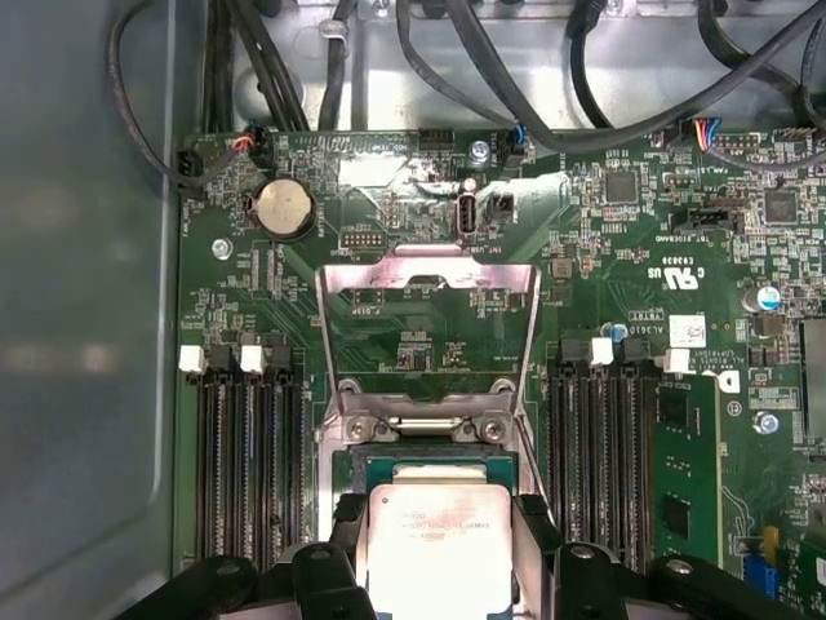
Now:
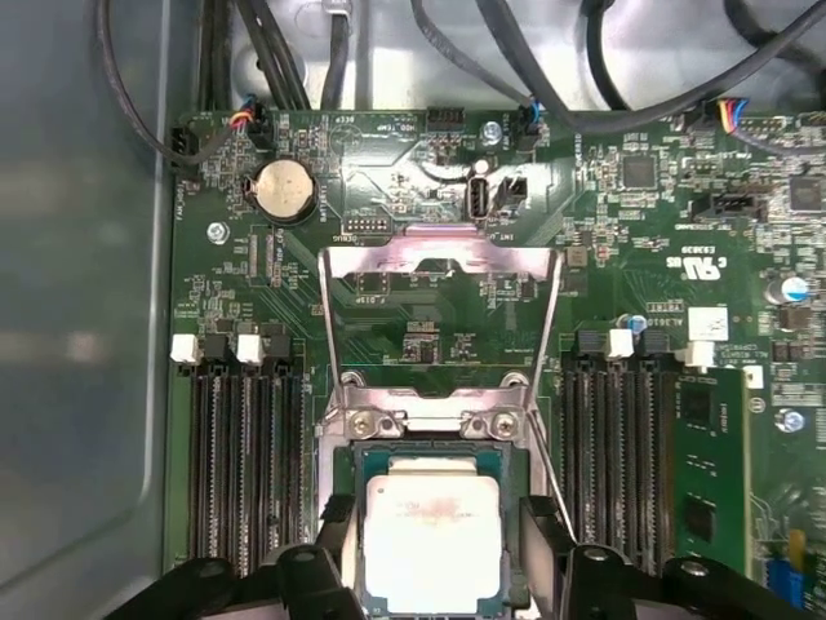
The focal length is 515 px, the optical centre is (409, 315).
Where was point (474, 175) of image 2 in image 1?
[463, 192]
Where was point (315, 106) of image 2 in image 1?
[313, 125]
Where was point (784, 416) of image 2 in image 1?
[760, 419]
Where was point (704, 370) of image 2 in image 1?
[680, 376]
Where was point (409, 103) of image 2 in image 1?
[402, 123]
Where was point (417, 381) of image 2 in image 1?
[410, 388]
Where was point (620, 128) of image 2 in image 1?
[601, 146]
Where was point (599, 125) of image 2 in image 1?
[582, 144]
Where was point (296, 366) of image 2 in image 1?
[296, 374]
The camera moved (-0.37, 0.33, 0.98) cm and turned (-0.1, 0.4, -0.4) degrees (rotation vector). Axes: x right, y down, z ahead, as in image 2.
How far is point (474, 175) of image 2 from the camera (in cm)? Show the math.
Same point in image 1: (463, 192)
Lens distortion: small
Corrected for the turn = (463, 192) rotated by (0.1, -0.4, 0.4) degrees = (460, 192)
Parallax in y = 192 - 175 = 17 px
Pixels from centre = 192 - 315 = -123 px
Depth = (focal length × move down - pixels from centre × move ahead) / parallax = (515 × 0.33 - (-123) × 0.98) / 17 = (169.95 - (-120.54)) / 17 = 290.49 / 17 = 17.1 cm
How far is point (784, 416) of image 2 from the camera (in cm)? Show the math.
Same point in image 1: (760, 419)
Lens distortion: small
Corrected for the turn = (760, 419) rotated by (0.1, -0.4, 0.4) degrees = (754, 420)
Parallax in x = 754 - 784 = -30 px
Pixels from centre = 754 - 409 = 345 px
Depth = (focal length × move right - pixels from centre × move ahead) / parallax = (515 × (-0.37) - 345 × 0.98) / (-30) = (-190.55 - 338.1) / (-30) = -528.65 / (-30) = 17.6 cm
